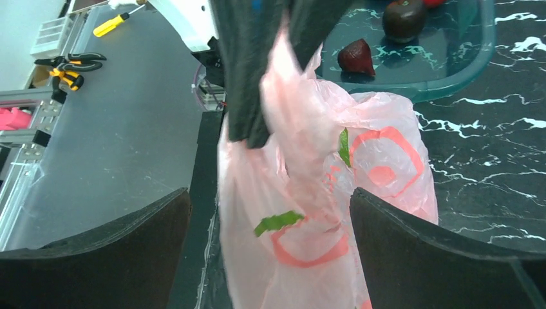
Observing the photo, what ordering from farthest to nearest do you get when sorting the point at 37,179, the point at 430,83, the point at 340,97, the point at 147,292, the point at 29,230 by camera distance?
the point at 37,179 > the point at 29,230 > the point at 430,83 > the point at 340,97 > the point at 147,292

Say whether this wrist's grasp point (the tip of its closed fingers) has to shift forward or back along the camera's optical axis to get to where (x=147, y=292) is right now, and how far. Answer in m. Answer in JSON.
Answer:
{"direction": "back", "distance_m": 0.051}

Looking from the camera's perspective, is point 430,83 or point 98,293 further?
point 430,83

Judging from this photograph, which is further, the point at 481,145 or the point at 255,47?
the point at 481,145

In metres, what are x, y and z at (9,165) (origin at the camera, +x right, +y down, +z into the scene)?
(-0.594, 0.019, 0.621)

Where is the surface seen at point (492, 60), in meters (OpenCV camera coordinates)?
(0.322, -0.142, 0.406)

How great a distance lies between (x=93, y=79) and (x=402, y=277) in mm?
752

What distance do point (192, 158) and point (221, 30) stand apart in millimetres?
412

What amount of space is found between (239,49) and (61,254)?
70 millimetres

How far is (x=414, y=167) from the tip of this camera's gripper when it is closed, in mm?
184

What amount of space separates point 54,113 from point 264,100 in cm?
75.3

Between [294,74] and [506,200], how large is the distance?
0.392 metres

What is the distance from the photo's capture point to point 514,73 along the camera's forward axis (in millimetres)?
391

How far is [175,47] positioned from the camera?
0.600 m

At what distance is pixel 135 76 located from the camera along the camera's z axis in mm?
604

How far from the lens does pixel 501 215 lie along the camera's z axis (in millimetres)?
338

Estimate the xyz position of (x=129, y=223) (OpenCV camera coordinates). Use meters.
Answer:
(-0.049, 0.022, 0.094)

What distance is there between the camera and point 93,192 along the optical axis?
1.727 feet

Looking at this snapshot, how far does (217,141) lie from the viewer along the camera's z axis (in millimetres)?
488

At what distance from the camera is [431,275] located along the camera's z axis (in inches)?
2.87

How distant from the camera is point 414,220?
3.88 inches

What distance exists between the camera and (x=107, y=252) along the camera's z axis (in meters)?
0.074

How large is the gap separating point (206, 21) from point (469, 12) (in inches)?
14.70

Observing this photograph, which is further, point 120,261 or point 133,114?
point 133,114

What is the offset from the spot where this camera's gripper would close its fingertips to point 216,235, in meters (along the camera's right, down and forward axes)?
(-0.086, 0.102, 0.282)

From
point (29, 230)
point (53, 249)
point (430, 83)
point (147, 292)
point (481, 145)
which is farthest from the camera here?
point (29, 230)

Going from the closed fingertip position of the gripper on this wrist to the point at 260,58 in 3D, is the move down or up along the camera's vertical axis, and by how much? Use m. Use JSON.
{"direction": "up", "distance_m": 0.049}
